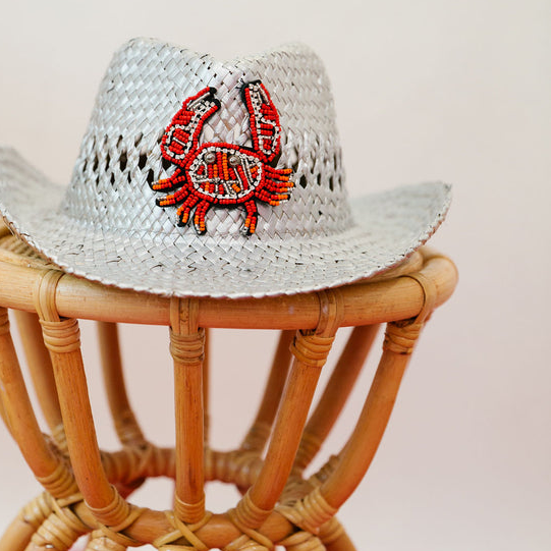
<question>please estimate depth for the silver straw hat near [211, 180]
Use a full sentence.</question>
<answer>In camera coordinates, the silver straw hat near [211, 180] has a depth of 0.97 meters.</answer>
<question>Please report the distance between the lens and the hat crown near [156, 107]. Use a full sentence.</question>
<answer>From where the picture was taken, the hat crown near [156, 107] is about 0.99 meters away.</answer>
